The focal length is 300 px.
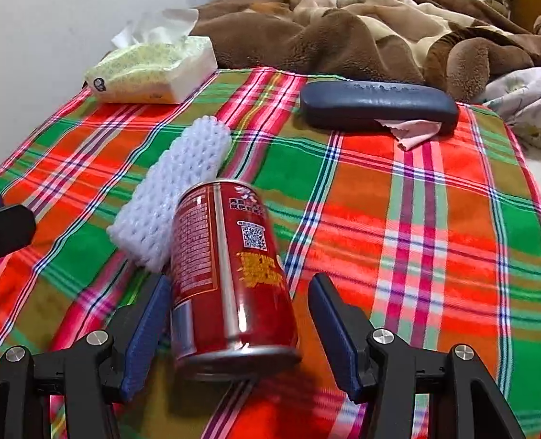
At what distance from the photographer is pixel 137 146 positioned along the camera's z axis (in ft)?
0.79

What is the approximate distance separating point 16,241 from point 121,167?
15.2 centimetres

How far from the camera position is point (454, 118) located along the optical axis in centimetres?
21.4

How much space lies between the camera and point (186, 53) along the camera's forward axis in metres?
0.27

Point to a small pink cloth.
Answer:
(415,132)

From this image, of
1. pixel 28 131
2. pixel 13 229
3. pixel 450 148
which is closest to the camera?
pixel 13 229

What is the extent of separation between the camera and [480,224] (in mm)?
166

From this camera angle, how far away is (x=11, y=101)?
26.75 inches

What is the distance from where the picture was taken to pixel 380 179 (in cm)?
19.7

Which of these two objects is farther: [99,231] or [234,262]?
[99,231]

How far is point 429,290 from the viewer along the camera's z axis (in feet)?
0.47

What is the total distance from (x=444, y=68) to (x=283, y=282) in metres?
0.43

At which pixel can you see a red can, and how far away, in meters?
[231,273], 0.106 meters

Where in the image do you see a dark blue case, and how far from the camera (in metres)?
[380,105], 0.216 metres

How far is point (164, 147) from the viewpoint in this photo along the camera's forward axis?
23.5 centimetres

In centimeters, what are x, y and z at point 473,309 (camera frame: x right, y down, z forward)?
(11.7, 5.2, 13.3)

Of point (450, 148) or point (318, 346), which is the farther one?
point (450, 148)

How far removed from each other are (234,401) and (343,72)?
408 mm

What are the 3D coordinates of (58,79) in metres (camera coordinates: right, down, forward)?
(-0.813, -0.549, 0.834)
